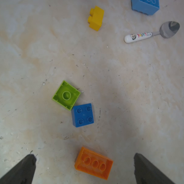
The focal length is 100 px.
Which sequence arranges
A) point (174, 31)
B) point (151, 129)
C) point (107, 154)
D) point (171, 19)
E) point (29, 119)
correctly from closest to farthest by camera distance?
point (29, 119), point (107, 154), point (151, 129), point (174, 31), point (171, 19)

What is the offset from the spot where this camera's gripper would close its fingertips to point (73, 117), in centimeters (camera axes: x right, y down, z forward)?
(-2.4, -1.8, 6.8)

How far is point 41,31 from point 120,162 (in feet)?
0.854

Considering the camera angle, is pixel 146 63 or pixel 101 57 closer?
pixel 101 57

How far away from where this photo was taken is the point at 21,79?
0.477ft

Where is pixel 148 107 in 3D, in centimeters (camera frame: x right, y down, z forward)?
(12.8, 3.4, 24.6)

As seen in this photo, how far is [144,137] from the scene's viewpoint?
0.765 feet

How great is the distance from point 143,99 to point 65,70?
0.181 meters

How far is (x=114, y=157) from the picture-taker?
0.643ft

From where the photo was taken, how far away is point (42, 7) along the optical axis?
6.66 inches

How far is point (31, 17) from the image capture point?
0.161m

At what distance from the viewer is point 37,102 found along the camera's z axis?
15.1 centimetres

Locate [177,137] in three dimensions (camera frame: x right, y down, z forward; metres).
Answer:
(0.220, 0.112, 0.280)

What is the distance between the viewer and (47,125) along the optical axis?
15.3 cm

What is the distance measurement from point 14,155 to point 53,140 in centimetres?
5.4

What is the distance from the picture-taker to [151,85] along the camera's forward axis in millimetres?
257

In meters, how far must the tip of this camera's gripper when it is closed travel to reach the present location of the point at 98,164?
0.100

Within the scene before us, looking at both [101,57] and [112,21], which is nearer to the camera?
[101,57]

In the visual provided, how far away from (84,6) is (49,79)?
0.148m

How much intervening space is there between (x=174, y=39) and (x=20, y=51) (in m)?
0.383

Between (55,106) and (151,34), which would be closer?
(55,106)

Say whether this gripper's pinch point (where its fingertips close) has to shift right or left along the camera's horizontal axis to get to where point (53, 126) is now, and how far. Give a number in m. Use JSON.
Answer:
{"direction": "left", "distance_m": 0.055}

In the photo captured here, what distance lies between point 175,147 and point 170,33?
10.71 inches

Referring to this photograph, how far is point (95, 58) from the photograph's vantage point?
0.659ft

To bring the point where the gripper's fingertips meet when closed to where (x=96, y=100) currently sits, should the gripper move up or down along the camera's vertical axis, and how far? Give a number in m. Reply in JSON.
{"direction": "up", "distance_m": 0.039}

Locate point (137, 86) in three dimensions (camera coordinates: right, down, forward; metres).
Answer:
(0.100, -0.011, 0.239)

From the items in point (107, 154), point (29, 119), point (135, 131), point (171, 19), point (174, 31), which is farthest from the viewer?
point (171, 19)
